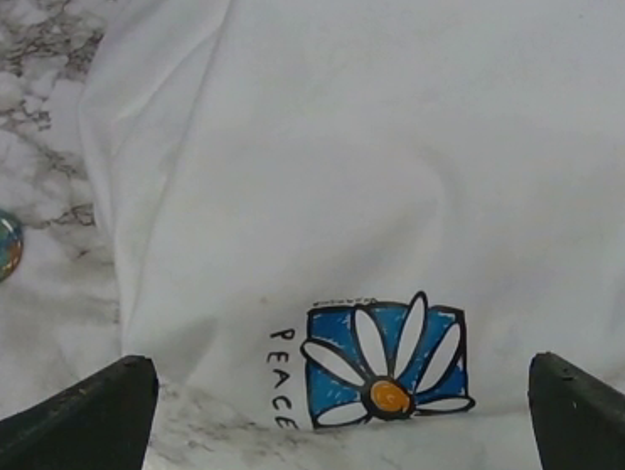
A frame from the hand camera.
point [53, 270] z-depth (centimeters) = 36.9
point [499, 272] z-depth (centimeters) = 25.1
point [337, 17] z-depth (centimeters) = 28.8
point [452, 381] z-depth (centimeters) = 25.7
point [71, 299] z-depth (centimeters) = 36.1
